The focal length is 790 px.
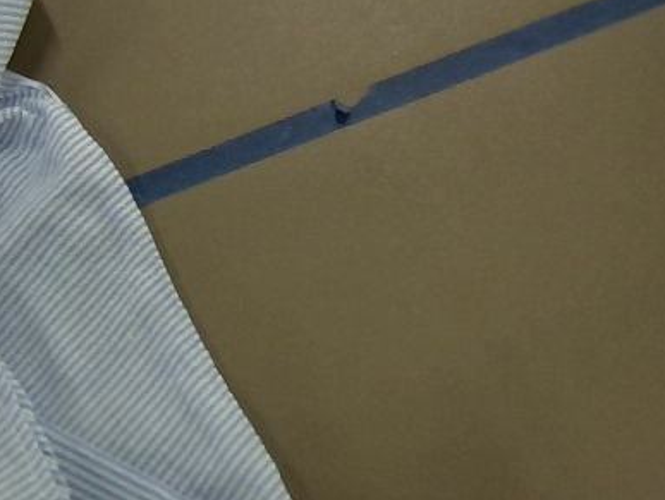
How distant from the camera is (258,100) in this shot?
0.237m

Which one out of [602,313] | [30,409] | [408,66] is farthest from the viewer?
[408,66]

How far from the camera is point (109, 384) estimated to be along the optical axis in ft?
0.674

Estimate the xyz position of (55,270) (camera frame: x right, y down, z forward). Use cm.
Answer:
(-7.6, 0.6, 21.4)

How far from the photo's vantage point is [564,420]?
0.204 metres

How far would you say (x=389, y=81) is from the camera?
0.776ft

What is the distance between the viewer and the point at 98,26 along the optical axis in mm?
247

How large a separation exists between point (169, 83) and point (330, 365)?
0.326 feet

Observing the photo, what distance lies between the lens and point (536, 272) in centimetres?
21.7

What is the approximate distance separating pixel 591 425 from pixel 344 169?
0.308 ft

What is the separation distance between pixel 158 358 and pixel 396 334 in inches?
2.49

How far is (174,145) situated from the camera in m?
0.233

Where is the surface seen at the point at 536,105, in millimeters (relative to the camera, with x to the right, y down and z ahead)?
(58, -41, 232)

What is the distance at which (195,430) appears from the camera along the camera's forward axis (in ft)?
0.656

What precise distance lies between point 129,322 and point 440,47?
0.121 m

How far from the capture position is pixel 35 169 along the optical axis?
0.737 ft

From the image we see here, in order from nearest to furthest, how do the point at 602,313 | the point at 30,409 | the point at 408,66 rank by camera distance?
the point at 30,409, the point at 602,313, the point at 408,66

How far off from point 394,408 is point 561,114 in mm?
96

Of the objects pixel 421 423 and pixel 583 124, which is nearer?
pixel 421 423

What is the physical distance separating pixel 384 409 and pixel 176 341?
0.188 ft

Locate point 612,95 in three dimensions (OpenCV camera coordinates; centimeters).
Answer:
(7.9, -4.4, 23.2)

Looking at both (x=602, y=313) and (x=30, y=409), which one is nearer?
(x=30, y=409)
